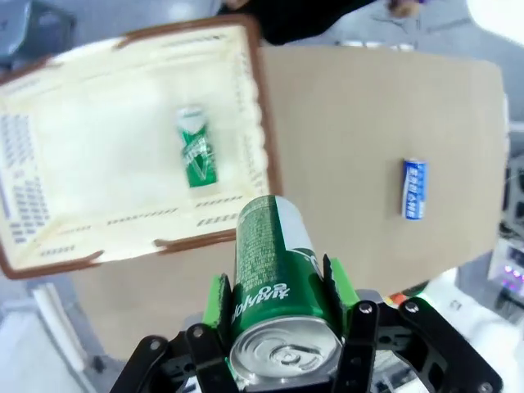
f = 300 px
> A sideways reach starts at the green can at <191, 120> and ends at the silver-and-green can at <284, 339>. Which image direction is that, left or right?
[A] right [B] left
[A] right
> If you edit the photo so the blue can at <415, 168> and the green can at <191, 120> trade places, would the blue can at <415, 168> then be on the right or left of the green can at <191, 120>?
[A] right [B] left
[B] left
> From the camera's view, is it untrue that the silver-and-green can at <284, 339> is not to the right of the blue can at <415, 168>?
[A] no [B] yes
[A] no
